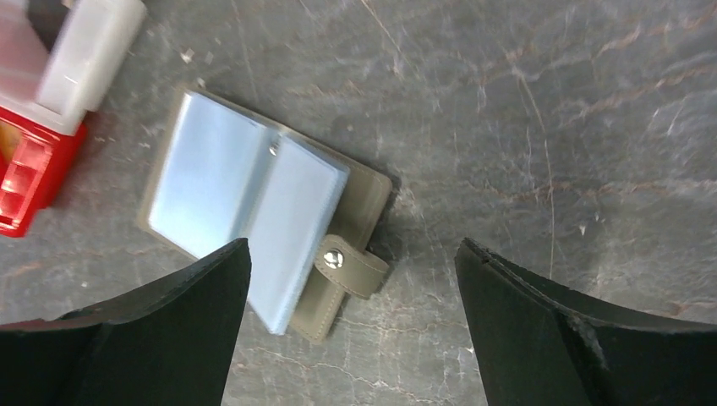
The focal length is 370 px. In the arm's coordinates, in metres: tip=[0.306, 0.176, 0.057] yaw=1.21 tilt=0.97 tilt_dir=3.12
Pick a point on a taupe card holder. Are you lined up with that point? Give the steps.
Taupe card holder: pixel (347, 271)
Going straight down, the gripper lands at: (393, 236)
Gap right in the picture ≈ -0.016 m
Gap up in the picture ≈ -0.017 m
Picture right, in the arm's axes = (cos(yaw), sin(yaw)) = (cos(1.21), sin(1.21)) = (0.353, 0.936)
Picture up, in the arm's axes = (-sin(yaw), cos(yaw)) = (-0.936, 0.353)
Move = gap right × picture right + gap up × picture up = -0.016 × (0.353, 0.936) + (-0.017) × (-0.936, 0.353) = (0.010, -0.021) m
Target = tip + move = (0.306, 0.176) + (0.010, -0.021) = (0.316, 0.155) m
Length of the move = √(0.010² + (-0.021)²) = 0.023 m
Lined up (within 0.02 m)? 0.023 ≥ 0.02, so no
